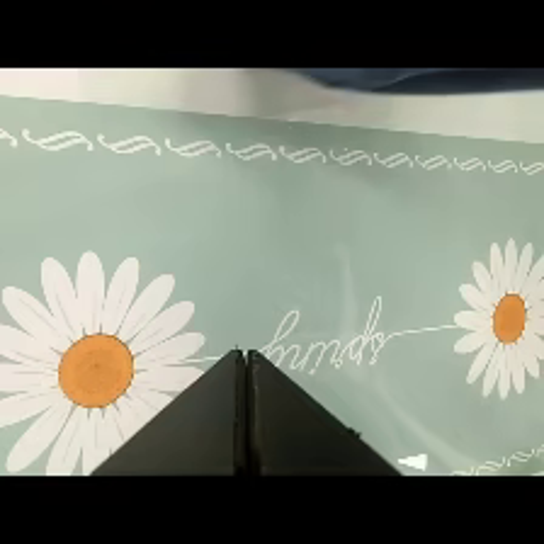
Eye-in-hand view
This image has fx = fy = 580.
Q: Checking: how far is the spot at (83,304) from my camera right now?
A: 288 mm.
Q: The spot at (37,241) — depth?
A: 275 mm.
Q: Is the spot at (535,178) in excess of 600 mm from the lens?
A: No.
